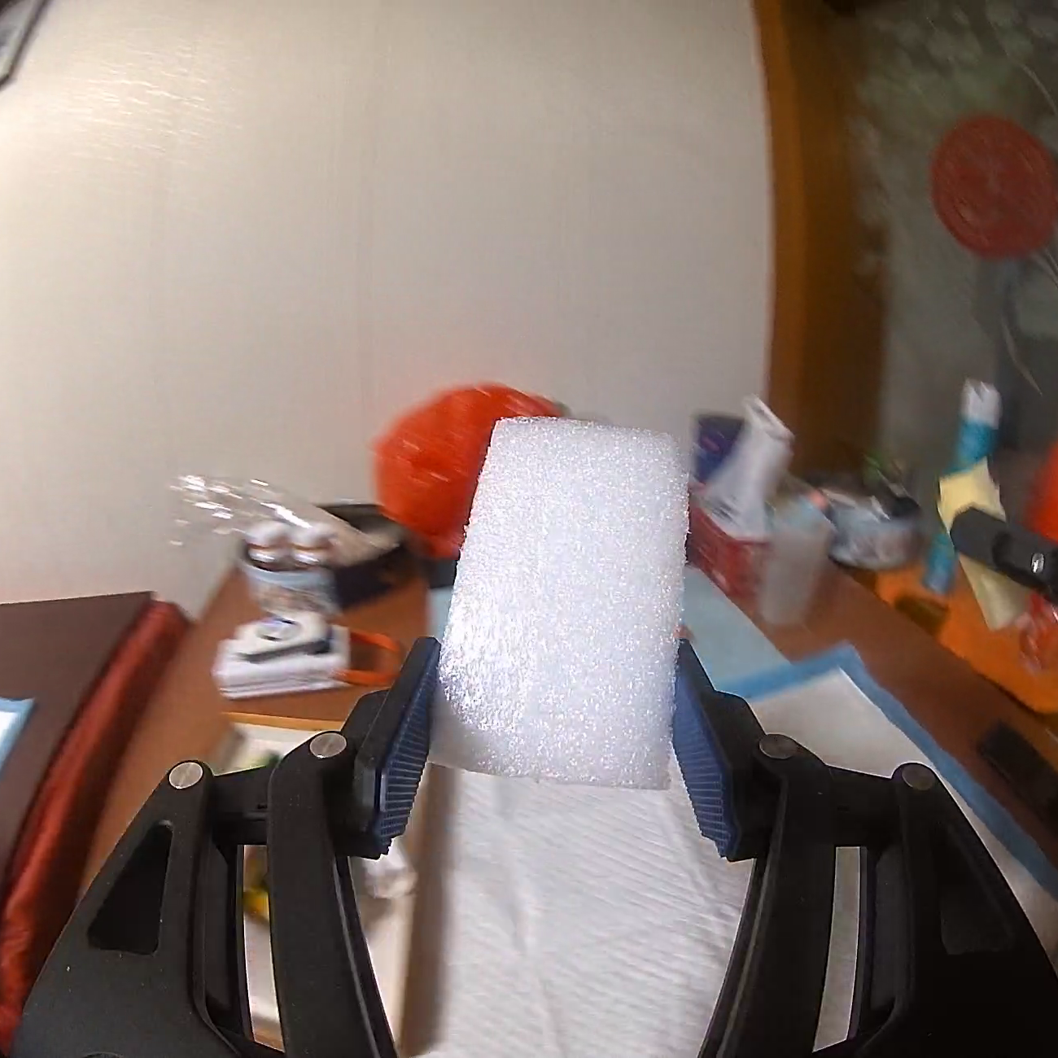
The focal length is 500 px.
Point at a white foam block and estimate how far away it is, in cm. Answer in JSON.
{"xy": [562, 601], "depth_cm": 10.3}
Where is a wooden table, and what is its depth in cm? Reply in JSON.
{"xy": [866, 618], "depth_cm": 60.1}
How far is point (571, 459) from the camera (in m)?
0.119
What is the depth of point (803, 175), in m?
0.677
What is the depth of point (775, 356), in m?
0.903
